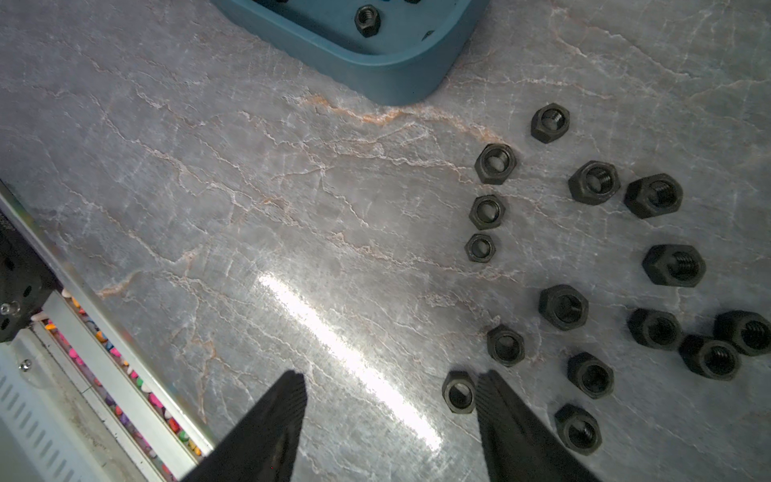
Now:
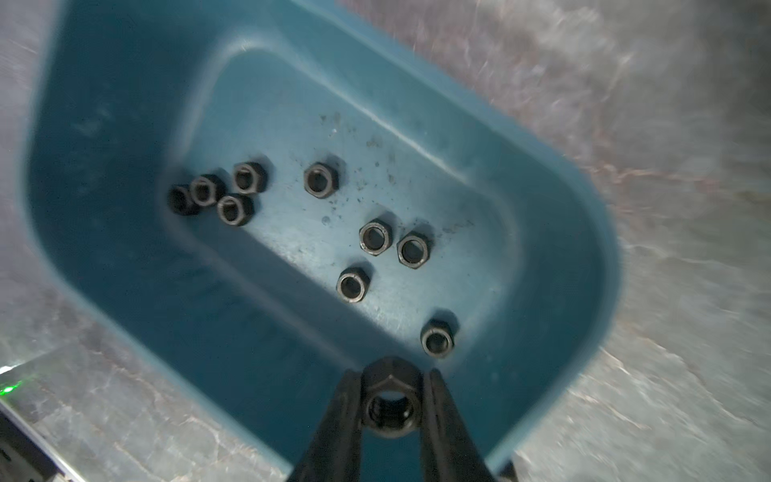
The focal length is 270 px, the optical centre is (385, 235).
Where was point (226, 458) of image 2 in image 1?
[240, 219]
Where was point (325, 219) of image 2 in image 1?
out of view
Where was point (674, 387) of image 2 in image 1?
[626, 56]
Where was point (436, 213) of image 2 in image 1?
out of view
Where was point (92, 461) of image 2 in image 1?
[99, 259]
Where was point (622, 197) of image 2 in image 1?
out of view
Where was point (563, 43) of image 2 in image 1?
out of view
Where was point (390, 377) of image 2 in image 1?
moved
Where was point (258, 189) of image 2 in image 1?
out of view
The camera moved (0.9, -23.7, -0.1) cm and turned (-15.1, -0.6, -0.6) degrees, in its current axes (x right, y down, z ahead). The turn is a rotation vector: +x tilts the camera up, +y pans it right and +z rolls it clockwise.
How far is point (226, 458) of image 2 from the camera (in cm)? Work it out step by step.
Same point in image 1: (240, 219)
Lens distortion: small, but non-square pixels can throw off triangulation
Depth by eye ≈ 21.4 cm
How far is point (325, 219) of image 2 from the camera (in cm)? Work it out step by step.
Same point in image 1: out of view, so can't triangulate
Depth by eye ≈ 16.8 cm
